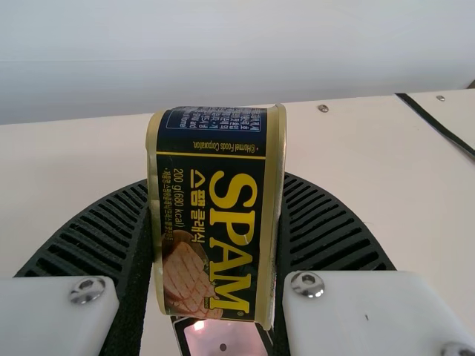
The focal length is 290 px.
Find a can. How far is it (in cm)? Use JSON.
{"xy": [217, 159], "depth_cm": 9.7}
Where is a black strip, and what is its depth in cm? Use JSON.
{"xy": [411, 103], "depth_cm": 43.5}
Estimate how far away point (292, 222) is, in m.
0.099
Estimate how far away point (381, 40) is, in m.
0.437
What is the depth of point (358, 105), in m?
0.401
